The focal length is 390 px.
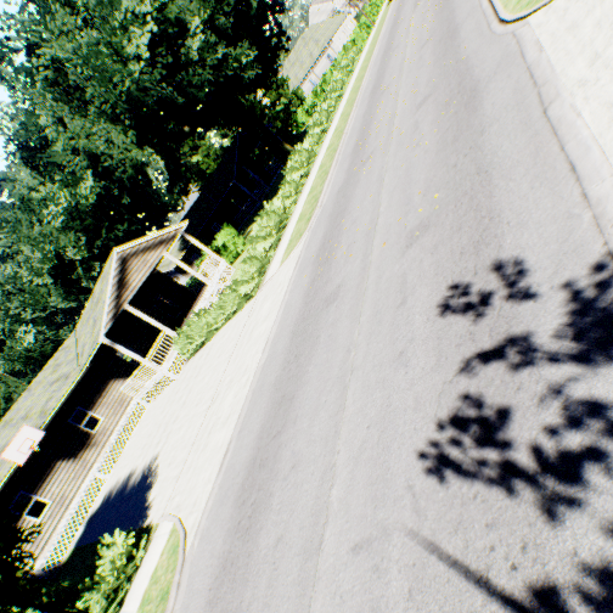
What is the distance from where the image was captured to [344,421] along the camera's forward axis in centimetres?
646

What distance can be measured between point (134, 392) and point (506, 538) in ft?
85.4

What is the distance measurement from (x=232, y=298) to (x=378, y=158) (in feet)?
29.1

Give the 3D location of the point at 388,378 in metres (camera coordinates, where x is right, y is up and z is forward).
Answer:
(1.34, -1.19, 6.16)

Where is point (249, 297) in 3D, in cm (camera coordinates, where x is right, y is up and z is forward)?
(-264, 35, 1866)

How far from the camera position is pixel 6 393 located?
208ft

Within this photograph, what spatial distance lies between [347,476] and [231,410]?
6567mm

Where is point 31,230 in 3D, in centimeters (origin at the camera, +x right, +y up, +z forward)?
(-3460, 928, 5159)

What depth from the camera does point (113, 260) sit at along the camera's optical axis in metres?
23.2

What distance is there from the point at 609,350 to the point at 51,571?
91.1 feet

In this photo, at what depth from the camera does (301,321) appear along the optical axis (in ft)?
36.5

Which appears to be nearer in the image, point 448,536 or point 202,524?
point 448,536

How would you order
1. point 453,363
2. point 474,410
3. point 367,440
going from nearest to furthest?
1. point 474,410
2. point 453,363
3. point 367,440

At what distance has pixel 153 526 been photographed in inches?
447

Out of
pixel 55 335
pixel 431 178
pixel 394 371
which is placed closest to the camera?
pixel 394 371

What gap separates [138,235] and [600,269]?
5367 cm

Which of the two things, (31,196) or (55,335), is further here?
(55,335)

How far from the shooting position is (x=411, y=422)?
5146 mm

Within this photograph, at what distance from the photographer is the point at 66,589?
10.3 m

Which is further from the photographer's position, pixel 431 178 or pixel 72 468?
pixel 72 468

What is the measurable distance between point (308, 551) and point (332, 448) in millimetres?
1570

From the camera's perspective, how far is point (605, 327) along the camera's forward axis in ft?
12.3

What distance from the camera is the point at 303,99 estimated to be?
54.1 metres
